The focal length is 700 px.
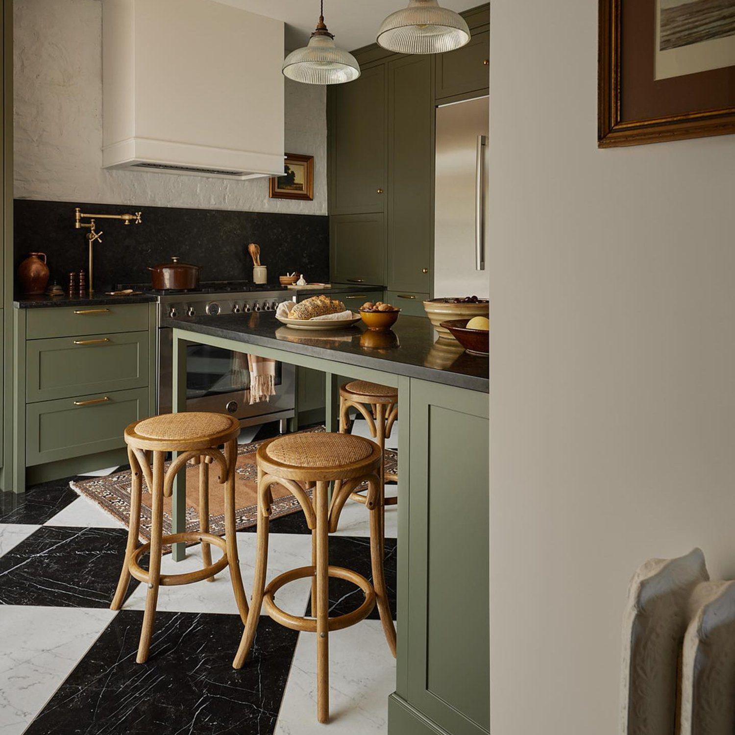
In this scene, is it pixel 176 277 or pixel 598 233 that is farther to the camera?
pixel 176 277

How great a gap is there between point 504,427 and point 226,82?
3.69 meters

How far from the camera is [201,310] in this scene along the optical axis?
4.04m

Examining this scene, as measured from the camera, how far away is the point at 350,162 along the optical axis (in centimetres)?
530

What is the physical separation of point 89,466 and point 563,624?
318cm

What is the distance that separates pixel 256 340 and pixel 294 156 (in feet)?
11.4

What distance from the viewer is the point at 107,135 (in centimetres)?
416

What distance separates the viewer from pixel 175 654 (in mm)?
2043

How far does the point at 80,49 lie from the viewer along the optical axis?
13.3 ft

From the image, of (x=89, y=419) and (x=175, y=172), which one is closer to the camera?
(x=89, y=419)

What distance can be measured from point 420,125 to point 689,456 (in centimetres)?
409

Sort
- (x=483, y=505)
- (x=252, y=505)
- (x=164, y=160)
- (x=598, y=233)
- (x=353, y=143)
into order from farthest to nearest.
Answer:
1. (x=353, y=143)
2. (x=164, y=160)
3. (x=252, y=505)
4. (x=483, y=505)
5. (x=598, y=233)

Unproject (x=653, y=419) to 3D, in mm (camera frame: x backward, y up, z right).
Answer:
(-1057, -79, 432)

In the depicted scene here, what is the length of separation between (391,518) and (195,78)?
2.82 metres

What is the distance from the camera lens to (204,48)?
416 cm

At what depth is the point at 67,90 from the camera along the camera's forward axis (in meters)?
4.02

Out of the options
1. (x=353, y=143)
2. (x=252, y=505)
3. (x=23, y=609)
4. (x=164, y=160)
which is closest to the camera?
(x=23, y=609)

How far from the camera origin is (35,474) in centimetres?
355

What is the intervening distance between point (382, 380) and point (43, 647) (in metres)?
1.33

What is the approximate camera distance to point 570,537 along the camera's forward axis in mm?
1181

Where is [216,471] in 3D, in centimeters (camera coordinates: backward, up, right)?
(-369, -55, -80)

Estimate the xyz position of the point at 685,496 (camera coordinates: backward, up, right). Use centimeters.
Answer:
(-102, -19, 47)

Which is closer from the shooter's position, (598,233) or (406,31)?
(598,233)
